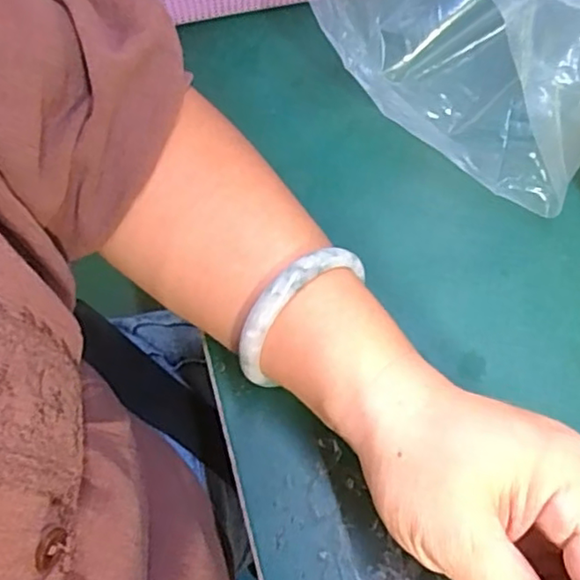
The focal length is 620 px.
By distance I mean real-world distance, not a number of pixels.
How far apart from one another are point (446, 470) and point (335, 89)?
250mm

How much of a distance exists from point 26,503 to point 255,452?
114mm

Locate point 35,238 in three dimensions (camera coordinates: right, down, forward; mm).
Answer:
(-96, -21, 247)

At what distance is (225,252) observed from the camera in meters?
0.257

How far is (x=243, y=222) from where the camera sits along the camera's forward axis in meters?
0.259

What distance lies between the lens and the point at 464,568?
19.6cm

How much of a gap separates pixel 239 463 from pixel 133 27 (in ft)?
0.640

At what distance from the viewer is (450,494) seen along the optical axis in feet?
0.650

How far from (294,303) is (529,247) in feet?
0.507

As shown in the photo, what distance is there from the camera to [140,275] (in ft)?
0.944

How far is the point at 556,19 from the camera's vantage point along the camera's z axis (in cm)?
26.8

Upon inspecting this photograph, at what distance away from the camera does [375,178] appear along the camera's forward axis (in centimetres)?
34.5

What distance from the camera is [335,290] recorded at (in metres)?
0.248

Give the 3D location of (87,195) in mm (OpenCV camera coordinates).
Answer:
(-83, -41, 266)

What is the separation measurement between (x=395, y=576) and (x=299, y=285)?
0.419 feet

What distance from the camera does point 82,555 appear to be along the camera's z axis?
259 mm

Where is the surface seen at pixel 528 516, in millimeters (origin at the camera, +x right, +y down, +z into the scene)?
(77, 71, 197)
